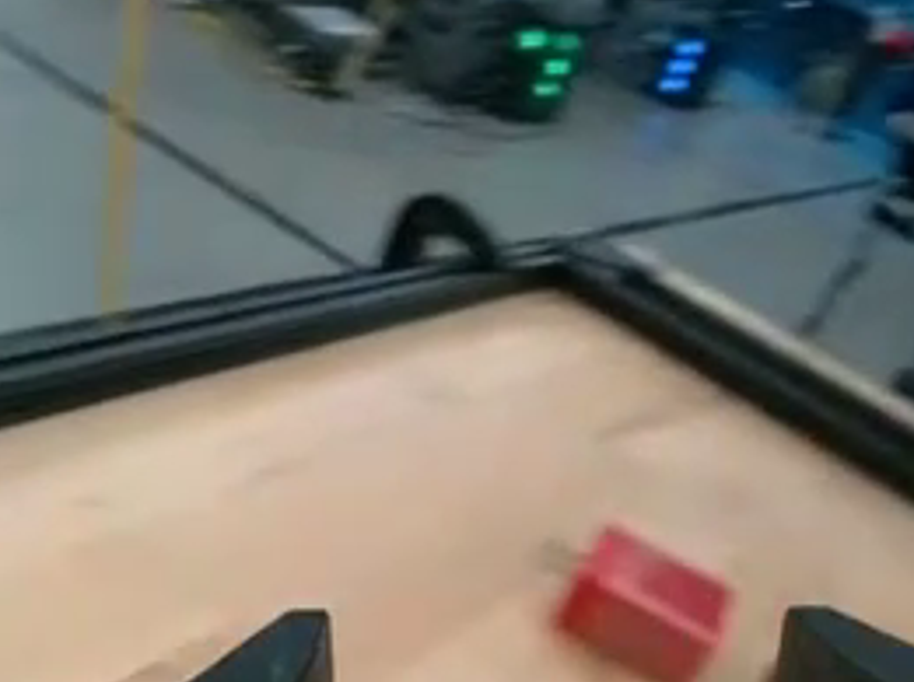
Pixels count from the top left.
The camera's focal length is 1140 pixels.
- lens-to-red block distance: 40 cm
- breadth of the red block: 5 cm
